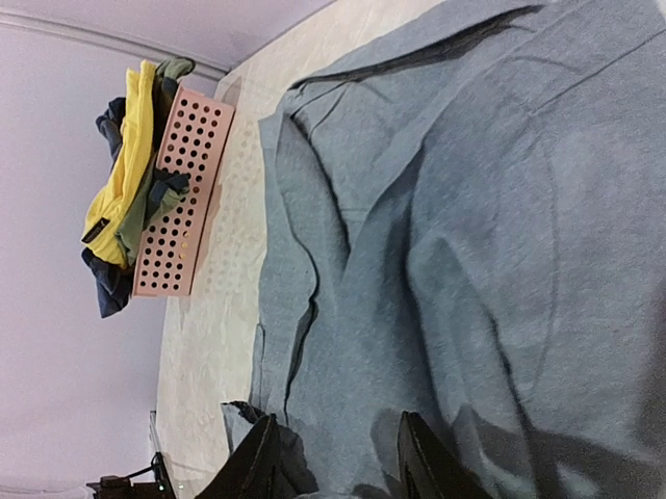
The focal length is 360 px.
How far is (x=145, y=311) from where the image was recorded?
24.44 inches

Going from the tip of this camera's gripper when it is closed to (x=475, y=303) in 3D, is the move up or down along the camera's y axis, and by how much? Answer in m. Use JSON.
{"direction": "up", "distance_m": 0.034}

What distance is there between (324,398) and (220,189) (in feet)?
1.07

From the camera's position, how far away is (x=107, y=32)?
1.452 feet

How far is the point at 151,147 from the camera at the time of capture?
383mm

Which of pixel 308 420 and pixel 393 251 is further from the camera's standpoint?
pixel 308 420

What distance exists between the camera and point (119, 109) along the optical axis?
40.7cm

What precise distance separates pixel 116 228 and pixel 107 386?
0.46 metres

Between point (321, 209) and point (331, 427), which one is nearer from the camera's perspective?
point (331, 427)

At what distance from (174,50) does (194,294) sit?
42.7 cm

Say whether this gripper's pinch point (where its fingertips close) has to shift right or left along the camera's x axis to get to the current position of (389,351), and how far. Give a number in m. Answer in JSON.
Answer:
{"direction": "right", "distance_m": 0.019}

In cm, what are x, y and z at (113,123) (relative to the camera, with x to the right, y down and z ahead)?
(-29.6, -16.7, 39.2)

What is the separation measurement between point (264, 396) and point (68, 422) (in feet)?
2.19

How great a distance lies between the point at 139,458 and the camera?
0.65 meters

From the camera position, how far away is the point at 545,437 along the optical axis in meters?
0.08

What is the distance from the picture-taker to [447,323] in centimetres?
12.3

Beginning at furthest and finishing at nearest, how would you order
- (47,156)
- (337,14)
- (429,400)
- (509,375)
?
(47,156) → (337,14) → (429,400) → (509,375)

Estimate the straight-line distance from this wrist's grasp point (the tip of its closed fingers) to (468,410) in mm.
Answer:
47

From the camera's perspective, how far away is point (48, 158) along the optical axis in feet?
1.52

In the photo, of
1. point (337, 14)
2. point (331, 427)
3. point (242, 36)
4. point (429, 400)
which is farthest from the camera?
point (242, 36)

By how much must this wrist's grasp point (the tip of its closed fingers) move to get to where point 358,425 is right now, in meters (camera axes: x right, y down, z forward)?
(0.009, 0.021, 0.042)

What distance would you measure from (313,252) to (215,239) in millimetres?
249

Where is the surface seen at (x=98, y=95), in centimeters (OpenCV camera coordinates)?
(-41.9, -27.2, 49.3)

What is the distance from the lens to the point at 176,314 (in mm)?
521

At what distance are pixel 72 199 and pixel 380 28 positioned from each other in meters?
0.58

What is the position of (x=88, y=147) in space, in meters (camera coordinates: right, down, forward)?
(-0.433, -0.178, 0.505)

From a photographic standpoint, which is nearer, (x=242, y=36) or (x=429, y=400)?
(x=429, y=400)
